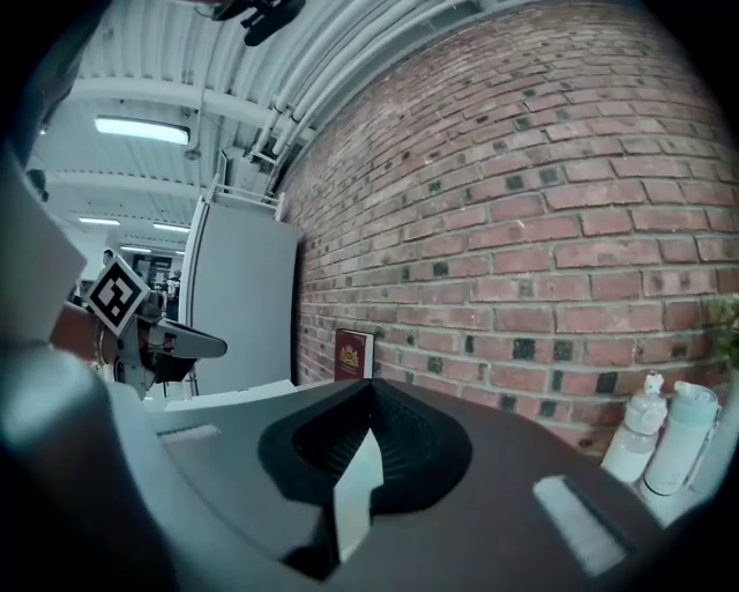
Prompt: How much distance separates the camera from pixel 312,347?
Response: About 83.6 centimetres from the camera.

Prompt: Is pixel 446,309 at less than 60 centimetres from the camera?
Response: Yes

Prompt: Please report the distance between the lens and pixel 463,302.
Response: Its depth is about 35.7 centimetres.

